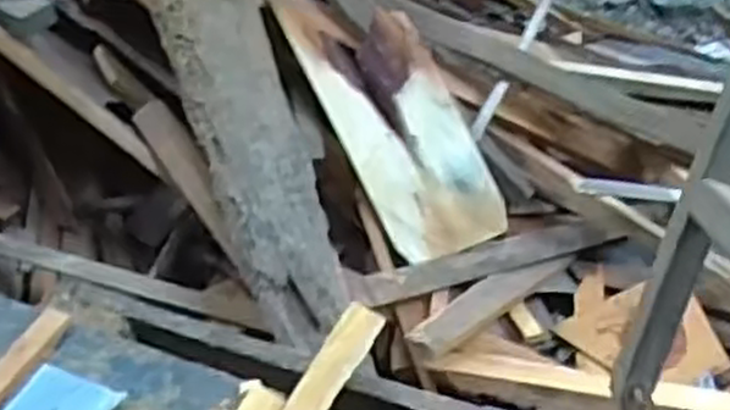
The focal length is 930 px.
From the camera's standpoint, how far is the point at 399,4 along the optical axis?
1.55 meters

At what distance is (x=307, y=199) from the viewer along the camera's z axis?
1386 millimetres

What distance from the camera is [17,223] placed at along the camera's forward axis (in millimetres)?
1681

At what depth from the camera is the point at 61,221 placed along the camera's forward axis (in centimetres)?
169.0

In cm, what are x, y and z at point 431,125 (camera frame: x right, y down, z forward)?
(10.5, -12.6, 145.9)

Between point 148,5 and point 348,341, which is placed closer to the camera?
point 348,341

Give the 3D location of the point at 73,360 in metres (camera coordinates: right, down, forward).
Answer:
(-0.275, 0.147, 0.879)

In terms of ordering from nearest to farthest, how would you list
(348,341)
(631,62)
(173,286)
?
1. (348,341)
2. (173,286)
3. (631,62)

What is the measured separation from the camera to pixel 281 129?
1.38 metres

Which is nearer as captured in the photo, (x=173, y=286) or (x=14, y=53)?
(x=14, y=53)

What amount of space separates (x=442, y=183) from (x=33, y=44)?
0.68 m

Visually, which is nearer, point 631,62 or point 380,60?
point 380,60

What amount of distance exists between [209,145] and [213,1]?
0.22 metres

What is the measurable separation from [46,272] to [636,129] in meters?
1.08

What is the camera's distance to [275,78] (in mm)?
1395

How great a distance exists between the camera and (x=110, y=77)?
1.53 m

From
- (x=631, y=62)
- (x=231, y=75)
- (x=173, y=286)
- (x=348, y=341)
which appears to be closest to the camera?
(x=348, y=341)

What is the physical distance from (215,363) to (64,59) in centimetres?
79.9

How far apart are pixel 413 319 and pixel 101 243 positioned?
2.005ft

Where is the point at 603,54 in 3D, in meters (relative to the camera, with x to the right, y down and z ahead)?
(0.502, -0.317, 1.943)

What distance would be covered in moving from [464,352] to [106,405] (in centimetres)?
65.0

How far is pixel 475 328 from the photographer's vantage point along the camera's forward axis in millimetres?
1389

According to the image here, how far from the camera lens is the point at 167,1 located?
4.637 feet
